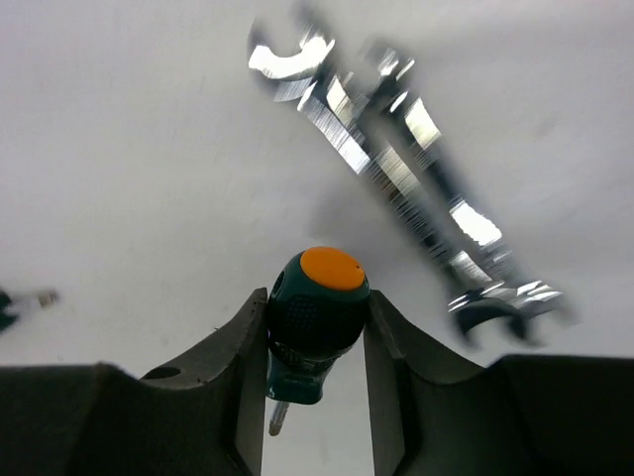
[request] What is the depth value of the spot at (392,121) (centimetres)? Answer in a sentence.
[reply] The depth is 17.0 cm.
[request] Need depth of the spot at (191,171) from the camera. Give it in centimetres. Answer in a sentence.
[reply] It's about 19.6 cm away.
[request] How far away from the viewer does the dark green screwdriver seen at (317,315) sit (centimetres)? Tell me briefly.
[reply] Around 11.9 cm.
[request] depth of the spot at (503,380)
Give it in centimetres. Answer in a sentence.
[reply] It's roughly 4.0 cm from the lens.
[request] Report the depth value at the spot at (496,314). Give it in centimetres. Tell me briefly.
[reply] Estimated at 19.2 cm.
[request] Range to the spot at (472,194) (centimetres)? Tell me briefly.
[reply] Maybe 17.5 cm.
